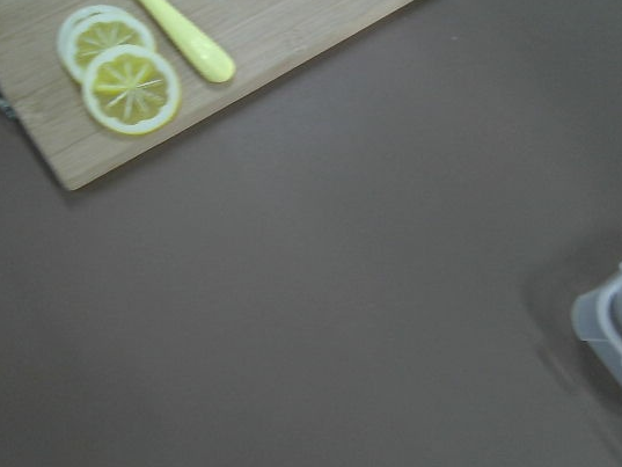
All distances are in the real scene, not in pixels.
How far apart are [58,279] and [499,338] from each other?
0.285m

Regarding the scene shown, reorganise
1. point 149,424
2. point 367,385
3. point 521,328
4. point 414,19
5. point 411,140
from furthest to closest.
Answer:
point 414,19 → point 411,140 → point 521,328 → point 367,385 → point 149,424

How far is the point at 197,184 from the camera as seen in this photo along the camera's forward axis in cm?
35.9

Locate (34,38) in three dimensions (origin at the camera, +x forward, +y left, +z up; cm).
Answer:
(35.3, 18.4, 12.9)

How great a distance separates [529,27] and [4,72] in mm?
384

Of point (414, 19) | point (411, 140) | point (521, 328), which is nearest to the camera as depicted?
point (521, 328)

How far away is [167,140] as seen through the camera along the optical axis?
0.365 meters

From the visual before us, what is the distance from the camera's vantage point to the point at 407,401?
33.7 cm

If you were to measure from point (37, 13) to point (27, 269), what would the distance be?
0.173 m

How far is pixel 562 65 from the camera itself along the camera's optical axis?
0.421 m

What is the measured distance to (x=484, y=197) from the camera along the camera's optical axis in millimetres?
382

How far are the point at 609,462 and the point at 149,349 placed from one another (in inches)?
11.67

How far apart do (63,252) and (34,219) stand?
29 millimetres

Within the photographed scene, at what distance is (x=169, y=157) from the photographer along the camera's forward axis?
0.362m

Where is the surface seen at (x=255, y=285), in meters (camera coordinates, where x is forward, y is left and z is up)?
(0.346, 0.036, -0.034)

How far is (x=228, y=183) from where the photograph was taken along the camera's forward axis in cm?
36.2

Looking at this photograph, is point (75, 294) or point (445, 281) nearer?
point (75, 294)

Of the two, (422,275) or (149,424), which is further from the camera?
(422,275)

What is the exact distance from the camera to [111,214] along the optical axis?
1.136ft

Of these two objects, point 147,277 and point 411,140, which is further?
point 411,140

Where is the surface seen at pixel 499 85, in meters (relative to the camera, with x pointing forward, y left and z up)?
(0.409, -0.141, 0.111)

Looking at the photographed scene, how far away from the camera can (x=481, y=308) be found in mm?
360

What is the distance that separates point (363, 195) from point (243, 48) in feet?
0.430
